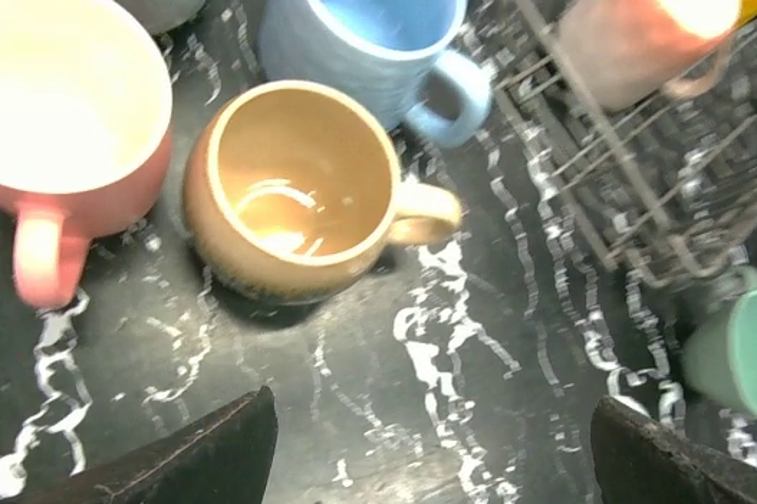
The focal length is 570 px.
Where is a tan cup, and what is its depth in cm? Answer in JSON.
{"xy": [296, 198], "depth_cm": 31.8}
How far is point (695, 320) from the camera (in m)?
0.455
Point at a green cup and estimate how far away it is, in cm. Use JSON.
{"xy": [750, 356], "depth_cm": 43.8}
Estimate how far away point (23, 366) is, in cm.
26.8
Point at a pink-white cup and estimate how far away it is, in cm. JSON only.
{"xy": [79, 81], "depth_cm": 20.1}
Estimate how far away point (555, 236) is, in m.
0.406
